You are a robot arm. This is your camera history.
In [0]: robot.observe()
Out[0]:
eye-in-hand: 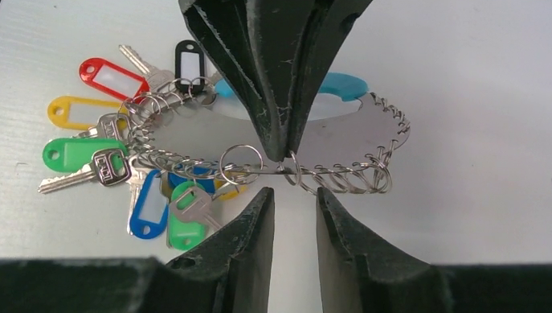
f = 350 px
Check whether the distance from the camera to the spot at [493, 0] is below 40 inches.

yes

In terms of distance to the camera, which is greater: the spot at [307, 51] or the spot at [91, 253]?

the spot at [91, 253]

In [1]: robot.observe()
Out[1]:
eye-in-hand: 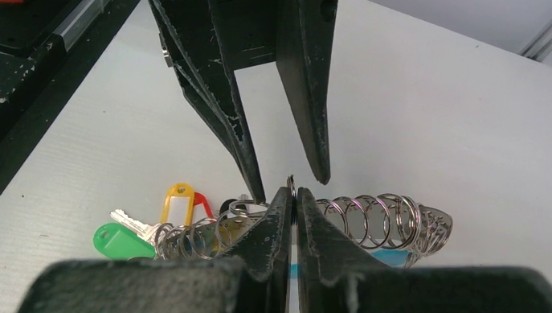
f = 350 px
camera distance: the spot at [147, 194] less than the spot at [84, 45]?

yes

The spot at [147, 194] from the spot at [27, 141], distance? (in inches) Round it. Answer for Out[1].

4 inches

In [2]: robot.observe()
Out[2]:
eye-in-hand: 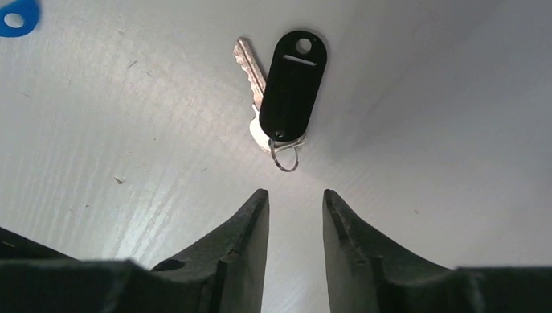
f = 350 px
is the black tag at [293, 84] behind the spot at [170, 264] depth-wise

yes

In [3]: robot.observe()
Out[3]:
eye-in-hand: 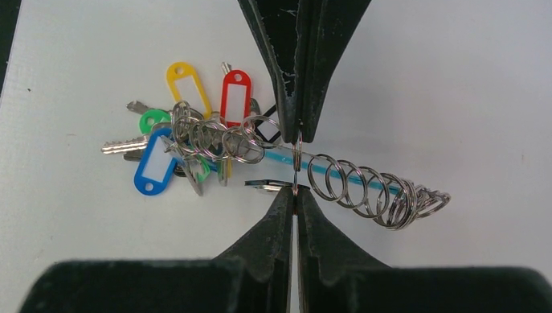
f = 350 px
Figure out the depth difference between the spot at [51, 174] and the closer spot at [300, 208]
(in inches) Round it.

4 inches

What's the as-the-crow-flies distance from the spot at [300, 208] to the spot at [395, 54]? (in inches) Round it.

11 inches

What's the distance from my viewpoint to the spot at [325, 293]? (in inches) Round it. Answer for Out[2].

8 inches

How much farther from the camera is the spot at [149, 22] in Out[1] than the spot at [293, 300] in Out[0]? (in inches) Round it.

6 inches

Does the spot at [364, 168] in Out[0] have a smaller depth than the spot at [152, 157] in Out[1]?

yes

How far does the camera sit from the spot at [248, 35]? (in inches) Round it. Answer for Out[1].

7 inches

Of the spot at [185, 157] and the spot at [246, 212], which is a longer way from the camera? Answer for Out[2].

the spot at [185, 157]

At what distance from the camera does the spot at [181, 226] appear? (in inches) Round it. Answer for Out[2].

8 inches

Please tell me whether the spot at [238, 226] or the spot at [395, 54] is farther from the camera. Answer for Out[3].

the spot at [395, 54]

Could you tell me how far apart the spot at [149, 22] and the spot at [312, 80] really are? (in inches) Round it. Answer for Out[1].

13 inches

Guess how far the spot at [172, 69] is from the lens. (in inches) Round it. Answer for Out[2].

6 inches

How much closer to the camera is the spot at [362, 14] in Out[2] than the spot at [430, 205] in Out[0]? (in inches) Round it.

7 inches

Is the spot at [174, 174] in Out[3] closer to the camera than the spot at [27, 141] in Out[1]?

yes

